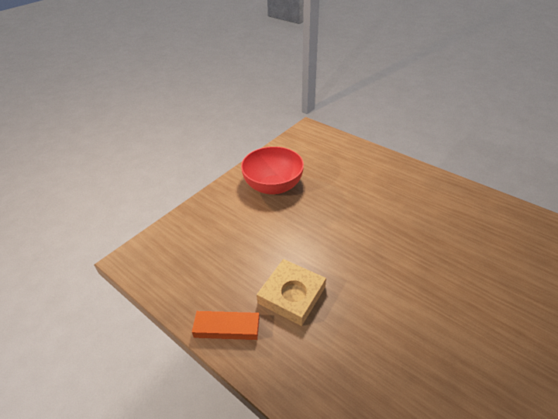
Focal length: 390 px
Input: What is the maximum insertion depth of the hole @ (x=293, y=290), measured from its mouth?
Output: about 1.1 cm
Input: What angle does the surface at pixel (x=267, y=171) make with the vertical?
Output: about 55 deg
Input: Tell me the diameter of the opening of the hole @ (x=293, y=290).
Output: about 3.9 cm
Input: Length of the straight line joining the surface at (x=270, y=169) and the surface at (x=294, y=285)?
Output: about 30.2 cm
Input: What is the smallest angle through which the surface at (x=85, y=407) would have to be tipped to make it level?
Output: about 0 deg
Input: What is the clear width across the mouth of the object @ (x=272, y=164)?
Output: about 11.9 cm
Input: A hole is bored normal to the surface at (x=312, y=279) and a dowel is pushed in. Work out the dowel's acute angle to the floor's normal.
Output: about 0 deg
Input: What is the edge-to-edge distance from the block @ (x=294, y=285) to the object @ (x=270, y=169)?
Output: about 15.6 cm
